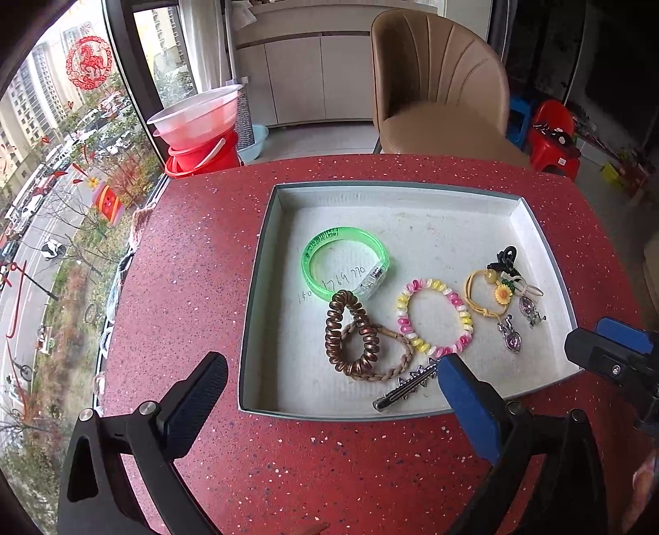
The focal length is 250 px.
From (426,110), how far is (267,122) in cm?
103.1

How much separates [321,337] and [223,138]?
35.77 inches

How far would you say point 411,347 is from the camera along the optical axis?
7.23 inches

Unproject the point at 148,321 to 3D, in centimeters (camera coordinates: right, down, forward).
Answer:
(-19.1, 4.2, 21.1)

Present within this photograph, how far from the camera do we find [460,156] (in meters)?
0.53

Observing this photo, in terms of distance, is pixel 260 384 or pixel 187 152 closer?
pixel 260 384

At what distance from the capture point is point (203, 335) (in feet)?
0.67

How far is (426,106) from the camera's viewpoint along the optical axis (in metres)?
0.69

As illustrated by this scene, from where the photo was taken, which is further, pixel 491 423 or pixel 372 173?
pixel 372 173

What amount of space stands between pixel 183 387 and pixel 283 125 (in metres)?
1.63

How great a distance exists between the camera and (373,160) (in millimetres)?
319

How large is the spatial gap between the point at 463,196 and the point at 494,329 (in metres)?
0.15

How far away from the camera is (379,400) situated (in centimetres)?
16.5

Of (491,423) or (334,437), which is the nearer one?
(491,423)

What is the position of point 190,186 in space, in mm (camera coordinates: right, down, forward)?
(-210, -140, 315)

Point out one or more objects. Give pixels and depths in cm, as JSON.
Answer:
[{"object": "red speckled table", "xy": [185, 288], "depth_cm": 22.9}, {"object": "grey tray", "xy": [263, 255], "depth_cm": 21.5}]

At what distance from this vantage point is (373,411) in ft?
0.56

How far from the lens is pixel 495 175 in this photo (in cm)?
30.6
